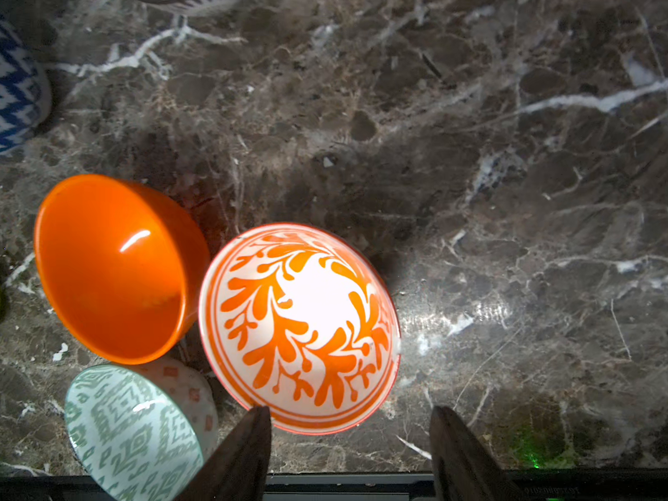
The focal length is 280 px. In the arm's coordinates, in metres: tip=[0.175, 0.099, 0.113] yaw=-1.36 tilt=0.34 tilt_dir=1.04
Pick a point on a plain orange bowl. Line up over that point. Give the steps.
Plain orange bowl: pixel (120, 246)
Where the gripper would land: (381, 316)
Gap right in the picture: about -0.195 m
Gap up in the picture: about 0.029 m
Picture right, in the arm's axes = (cos(yaw), sin(yaw)) = (cos(-1.36), sin(-1.36)) = (0.209, -0.978)
Picture up, in the arm's axes = (-sin(yaw), cos(yaw)) = (0.978, 0.209)
Move = gap right * picture right + gap up * picture up = -0.195 * (0.209, -0.978) + 0.029 * (0.978, 0.209) = (-0.012, 0.197) m
New position = tip + move = (0.175, 0.099) + (-0.012, 0.197) = (0.163, 0.296) m
Length of the move = sqrt((-0.012)^2 + 0.197^2) = 0.197 m
Lined up to begin with (within 0.02 m)? 0.197 >= 0.02, so no
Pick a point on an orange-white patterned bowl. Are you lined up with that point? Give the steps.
Orange-white patterned bowl: pixel (301, 331)
Where the gripper would land: (381, 316)
Gap right in the picture: about -0.058 m
Gap up in the picture: about -0.024 m
Picture right, in the arm's axes = (cos(yaw), sin(yaw)) = (cos(-1.36), sin(-1.36)) = (0.209, -0.978)
Picture up, in the arm's axes = (-sin(yaw), cos(yaw)) = (0.978, 0.209)
Move = gap right * picture right + gap up * picture up = -0.058 * (0.209, -0.978) + (-0.024) * (0.978, 0.209) = (-0.036, 0.052) m
New position = tip + move = (0.175, 0.099) + (-0.036, 0.052) = (0.139, 0.151) m
Length of the move = sqrt((-0.036)^2 + 0.052^2) = 0.063 m
Lined up (within 0.02 m)? 0.063 >= 0.02, so no
